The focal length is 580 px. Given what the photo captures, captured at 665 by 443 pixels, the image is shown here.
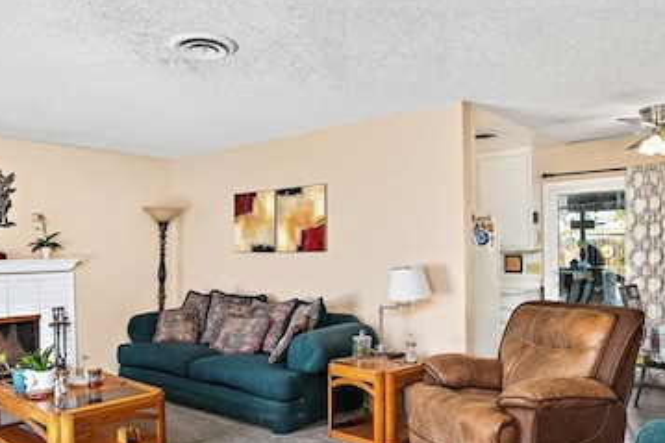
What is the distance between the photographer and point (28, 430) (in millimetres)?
3760

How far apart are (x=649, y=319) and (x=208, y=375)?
393 cm

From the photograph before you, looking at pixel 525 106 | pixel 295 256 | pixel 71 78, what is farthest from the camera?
pixel 295 256

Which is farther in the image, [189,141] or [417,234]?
[189,141]

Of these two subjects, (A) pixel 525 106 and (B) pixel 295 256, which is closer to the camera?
(A) pixel 525 106

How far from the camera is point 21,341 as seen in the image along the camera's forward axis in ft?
17.0

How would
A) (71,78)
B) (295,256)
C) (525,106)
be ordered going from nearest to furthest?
(71,78) < (525,106) < (295,256)

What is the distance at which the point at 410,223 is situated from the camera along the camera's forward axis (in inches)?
175

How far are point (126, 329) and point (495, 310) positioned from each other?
3.63m

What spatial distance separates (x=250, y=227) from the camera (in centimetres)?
555

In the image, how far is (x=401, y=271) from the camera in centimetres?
409

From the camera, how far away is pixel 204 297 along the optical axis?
540 centimetres

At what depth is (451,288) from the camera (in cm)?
419

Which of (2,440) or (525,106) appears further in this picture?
(525,106)

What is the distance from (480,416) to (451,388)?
0.55 m

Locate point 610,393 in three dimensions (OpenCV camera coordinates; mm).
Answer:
(1422, 892, 3024)

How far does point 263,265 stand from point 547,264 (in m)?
2.88

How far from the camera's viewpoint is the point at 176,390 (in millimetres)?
4590

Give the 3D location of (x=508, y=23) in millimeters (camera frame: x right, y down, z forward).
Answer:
(803, -907, 2783)

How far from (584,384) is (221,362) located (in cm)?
249

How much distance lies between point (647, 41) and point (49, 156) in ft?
16.0

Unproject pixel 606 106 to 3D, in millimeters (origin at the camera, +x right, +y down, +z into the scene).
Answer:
(1974, -820, 4382)

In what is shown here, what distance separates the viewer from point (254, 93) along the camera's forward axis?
12.6ft
